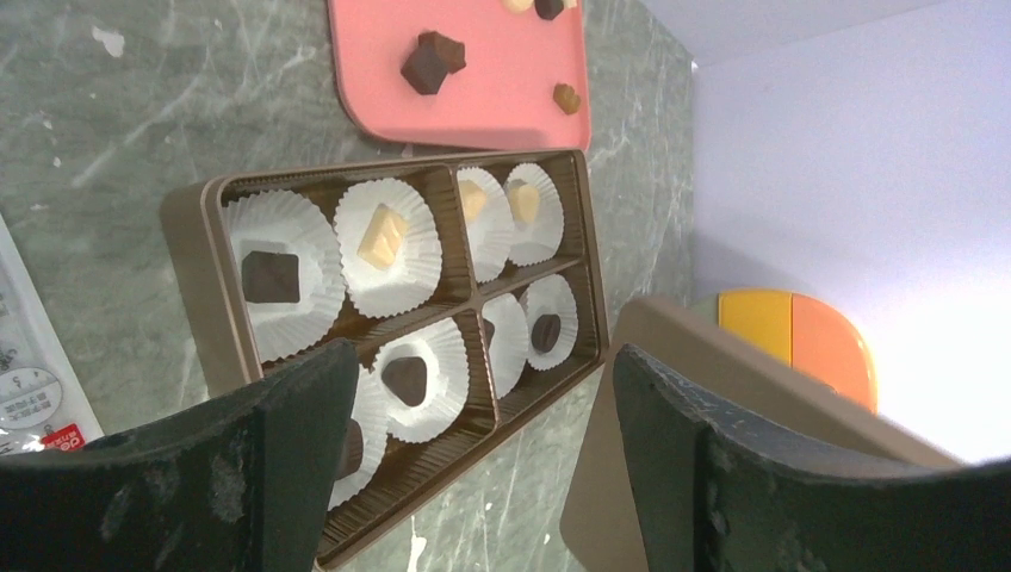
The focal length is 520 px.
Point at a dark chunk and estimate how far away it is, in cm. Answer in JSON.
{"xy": [268, 267], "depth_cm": 27.2}
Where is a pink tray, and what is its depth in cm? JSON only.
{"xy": [492, 110], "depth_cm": 44.0}
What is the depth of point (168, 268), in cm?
25.2
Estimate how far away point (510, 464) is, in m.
0.46
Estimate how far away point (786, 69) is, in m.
0.81
